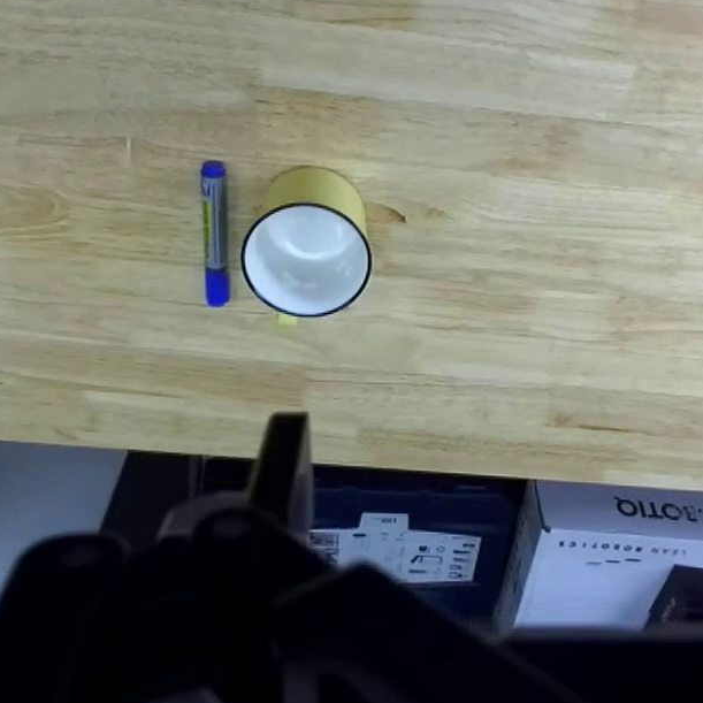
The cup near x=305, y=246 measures 9.6 cm across.
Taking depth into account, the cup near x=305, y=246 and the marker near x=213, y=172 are 9.3 cm apart.
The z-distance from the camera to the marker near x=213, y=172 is 65.8 cm.
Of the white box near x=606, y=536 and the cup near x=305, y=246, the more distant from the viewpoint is the white box.
